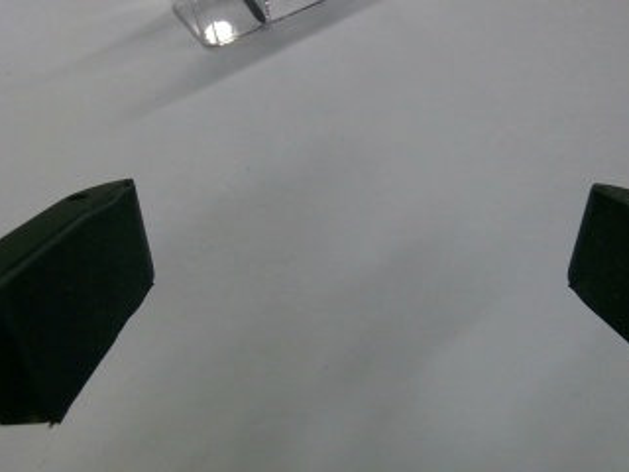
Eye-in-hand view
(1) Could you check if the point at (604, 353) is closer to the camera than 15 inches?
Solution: yes
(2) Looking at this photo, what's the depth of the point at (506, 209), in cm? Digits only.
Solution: 20.0
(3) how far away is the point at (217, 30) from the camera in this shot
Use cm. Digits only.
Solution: 26.1
